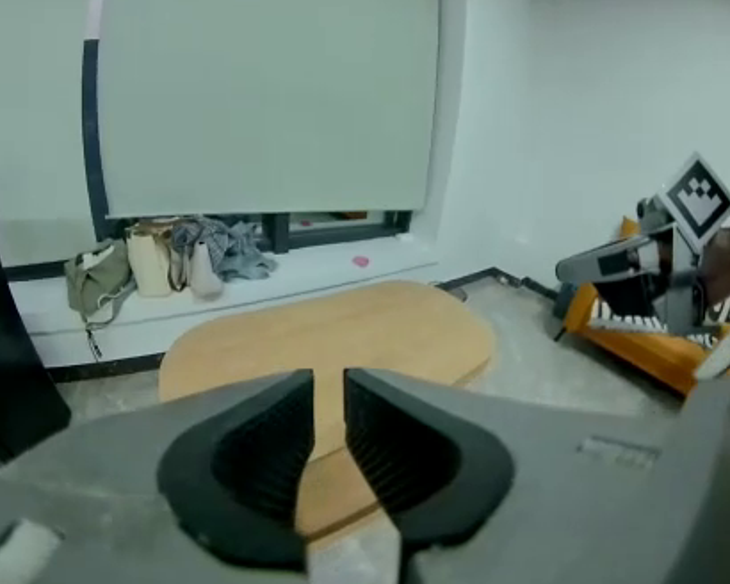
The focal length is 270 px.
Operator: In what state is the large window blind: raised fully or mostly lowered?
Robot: Mostly lowered
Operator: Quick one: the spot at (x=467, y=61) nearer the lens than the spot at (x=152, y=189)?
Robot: no
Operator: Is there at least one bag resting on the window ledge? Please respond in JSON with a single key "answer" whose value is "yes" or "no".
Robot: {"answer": "yes"}
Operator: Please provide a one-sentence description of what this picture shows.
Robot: The picture shows a room seen from behind a gripper with two dark fingers, with a light wooden table ahead, bags on a window ledge, and an orange piece of furniture to the right, partly hidden by another mechanical device bearing a black-and-white square marker.
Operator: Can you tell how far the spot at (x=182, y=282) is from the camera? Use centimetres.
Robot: 89.5
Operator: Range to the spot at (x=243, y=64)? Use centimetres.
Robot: 74.6
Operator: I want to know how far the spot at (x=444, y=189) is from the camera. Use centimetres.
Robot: 148.9
